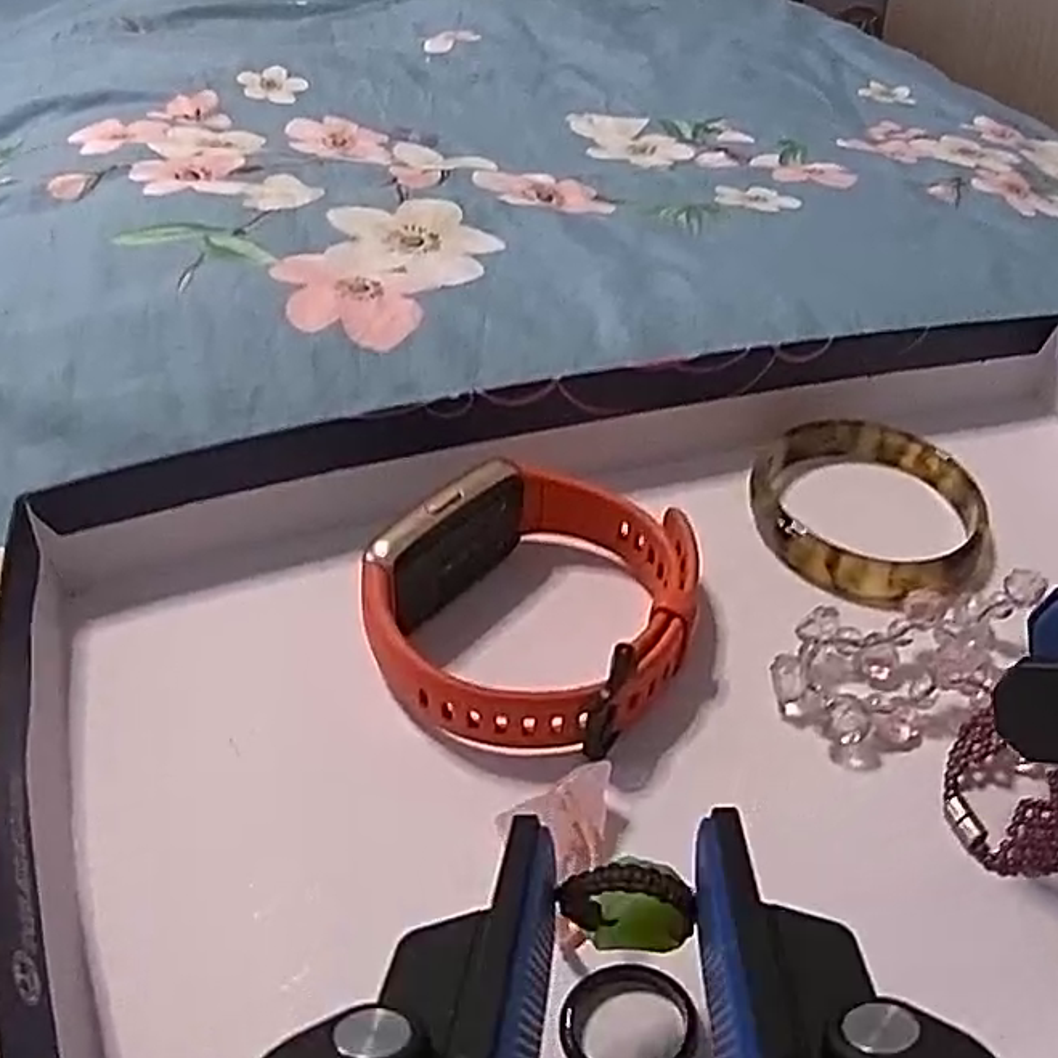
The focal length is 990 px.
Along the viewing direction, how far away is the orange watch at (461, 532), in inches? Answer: Approx. 8.0 inches.
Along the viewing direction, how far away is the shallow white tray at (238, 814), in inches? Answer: Approx. 6.8 inches.
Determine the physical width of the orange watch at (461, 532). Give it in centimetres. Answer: Approx. 6.5 centimetres.
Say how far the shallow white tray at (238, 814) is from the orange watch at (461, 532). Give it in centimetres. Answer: Approx. 7.4 centimetres.
